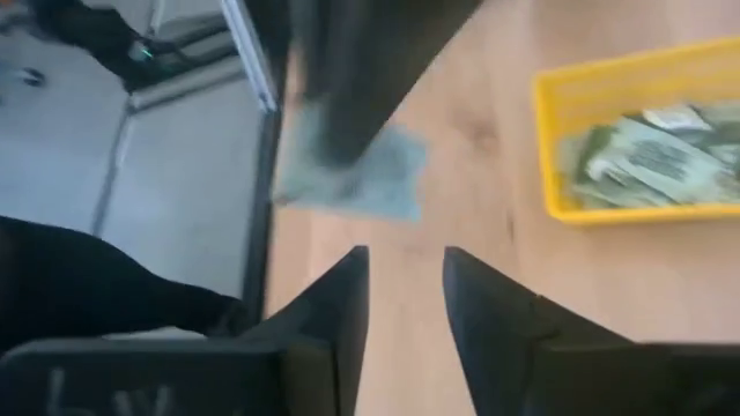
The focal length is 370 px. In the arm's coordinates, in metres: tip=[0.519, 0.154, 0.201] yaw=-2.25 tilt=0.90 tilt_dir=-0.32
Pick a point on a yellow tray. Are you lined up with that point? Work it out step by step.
Yellow tray: at (586, 93)
Going straight down, the gripper lands at: (494, 343)
Gap right in the picture ~ 0.095 m
Gap up in the picture ~ 0.167 m
Picture right, in the arm's axes = (cos(yaw), sin(yaw)) = (cos(-2.25), sin(-2.25)) = (-0.628, -0.778)
Picture up, in the arm's axes = (-sin(yaw), cos(yaw)) = (0.778, -0.628)
Move = gap right * picture right + gap up * picture up = 0.095 * (-0.628, -0.778) + 0.167 * (0.778, -0.628) = (0.070, -0.179) m
Goal = tip + move = (0.519, 0.154) + (0.070, -0.179) = (0.589, -0.025) m
Distance to move = sqrt(0.070**2 + (-0.179)**2) = 0.192 m
Lined up (within 0.02 m)? 0.192 >= 0.02, so no
